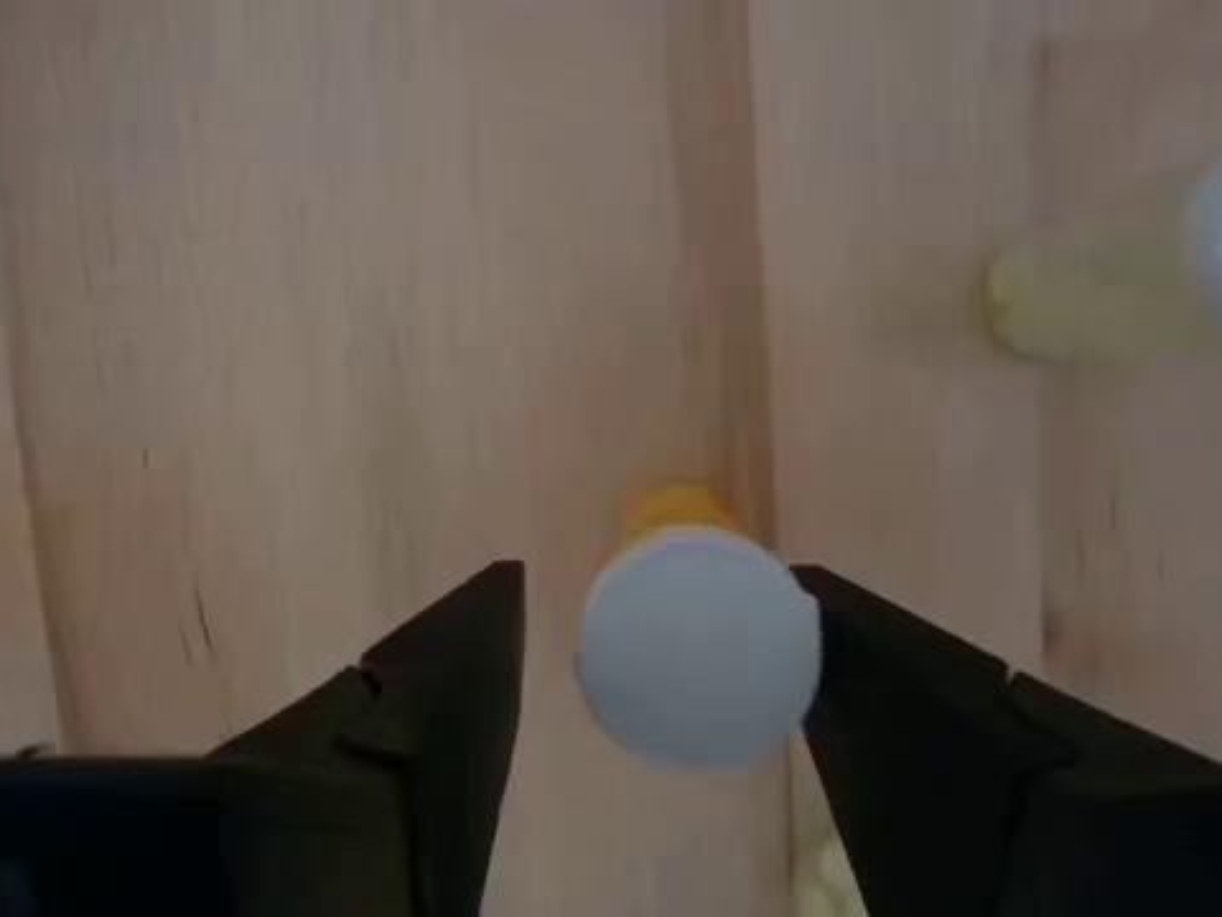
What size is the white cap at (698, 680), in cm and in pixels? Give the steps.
Actual span ≈ 2.6 cm
Opposite edges: (698, 528), (698, 765)
Span in the image = 765 − 528 = 237 px
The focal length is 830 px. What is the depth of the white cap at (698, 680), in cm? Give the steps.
Depth = focal length × actual span / span in the image = 830 × 2.6 / 237 = 9.1 cm
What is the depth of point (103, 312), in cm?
15.3
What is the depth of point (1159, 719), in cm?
15.6
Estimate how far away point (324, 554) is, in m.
0.156
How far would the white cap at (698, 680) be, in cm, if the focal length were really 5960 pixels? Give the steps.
Depth = focal length × actual span / span in the image = 5960 × 2.6 / 237 = 65.4 cm
